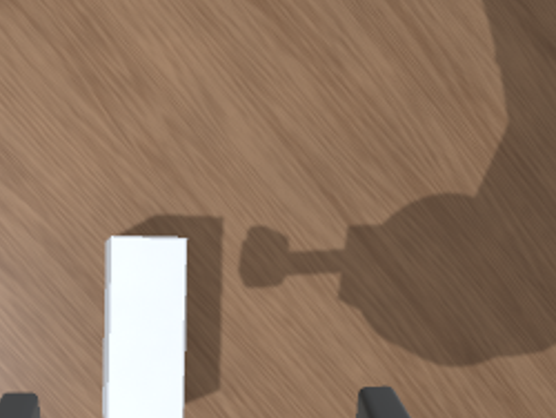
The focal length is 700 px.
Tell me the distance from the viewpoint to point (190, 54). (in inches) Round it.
The depth is 14in.

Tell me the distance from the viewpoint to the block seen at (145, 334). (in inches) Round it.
The depth is 12in.

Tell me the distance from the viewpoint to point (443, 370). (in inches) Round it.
The depth is 15in.

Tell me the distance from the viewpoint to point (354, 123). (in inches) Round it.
The depth is 15in.

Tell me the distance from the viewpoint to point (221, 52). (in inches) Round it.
The depth is 14in.

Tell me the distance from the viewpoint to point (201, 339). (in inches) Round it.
The depth is 14in.

